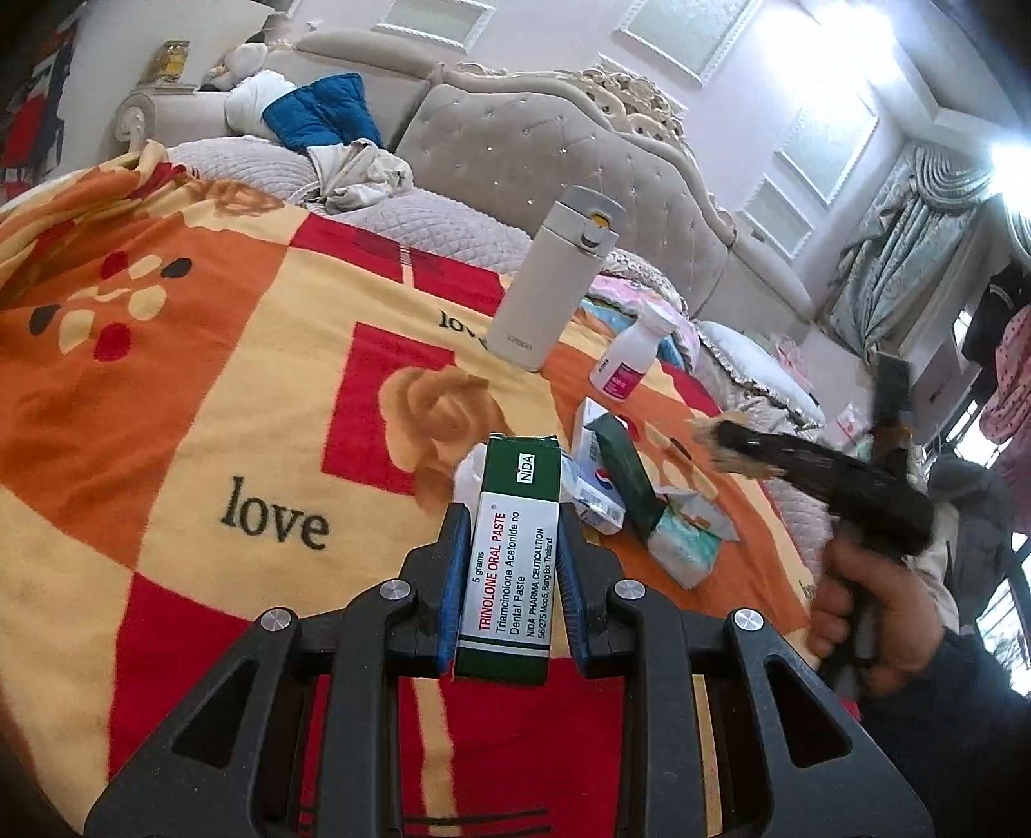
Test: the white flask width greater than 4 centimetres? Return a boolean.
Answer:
true
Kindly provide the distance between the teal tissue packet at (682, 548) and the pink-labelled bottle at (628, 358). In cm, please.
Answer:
20.7 centimetres
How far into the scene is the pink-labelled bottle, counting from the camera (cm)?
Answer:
39.1 centimetres
